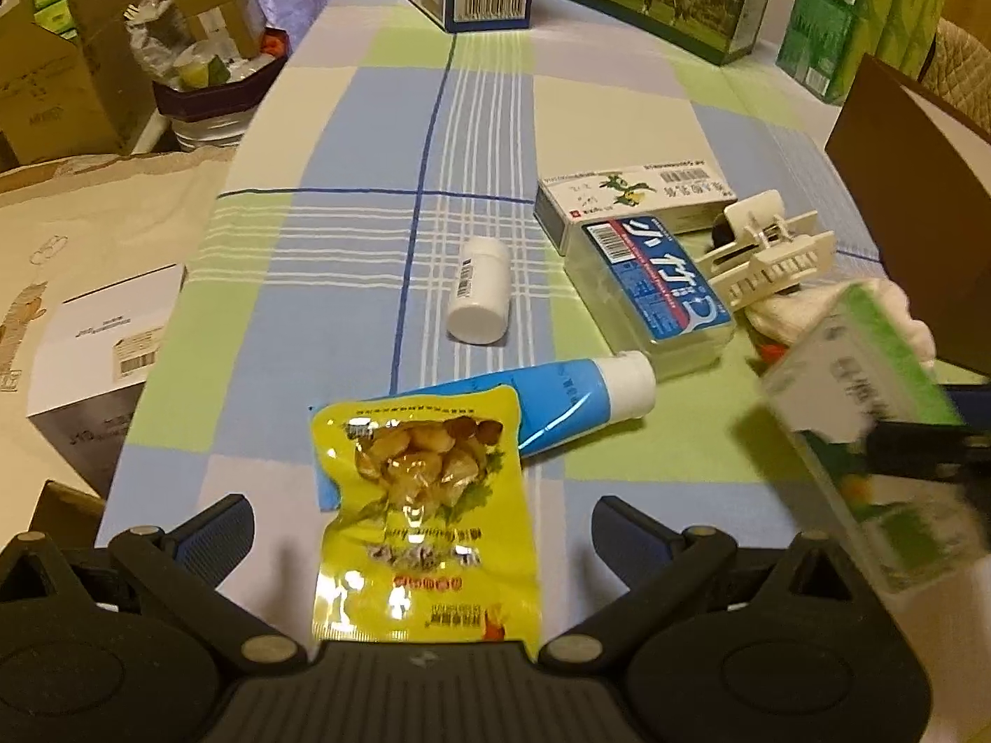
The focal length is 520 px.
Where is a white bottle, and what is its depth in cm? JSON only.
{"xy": [478, 290], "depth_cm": 22.3}
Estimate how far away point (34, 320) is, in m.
0.60
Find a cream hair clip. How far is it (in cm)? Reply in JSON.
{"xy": [772, 258], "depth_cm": 20.5}
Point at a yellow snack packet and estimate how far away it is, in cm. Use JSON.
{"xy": [429, 560], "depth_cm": 17.0}
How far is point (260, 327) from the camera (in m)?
0.25
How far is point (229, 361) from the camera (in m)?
0.23
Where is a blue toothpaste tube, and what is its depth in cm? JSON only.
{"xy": [577, 391], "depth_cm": 19.9}
